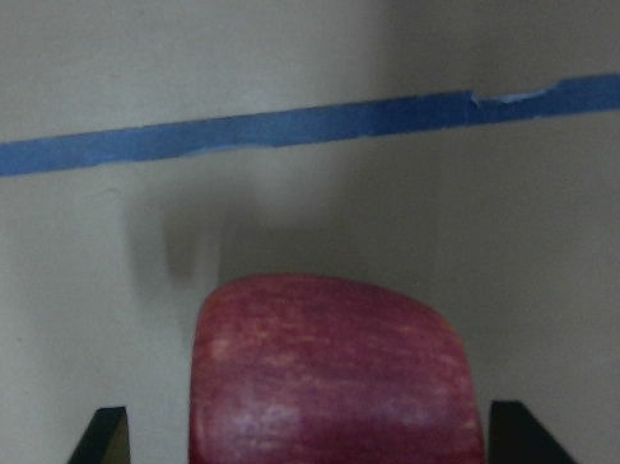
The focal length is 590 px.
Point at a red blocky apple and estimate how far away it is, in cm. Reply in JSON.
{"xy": [334, 401], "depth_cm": 12.4}
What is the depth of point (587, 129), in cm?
16.4
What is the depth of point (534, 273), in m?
0.176
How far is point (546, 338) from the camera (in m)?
0.182
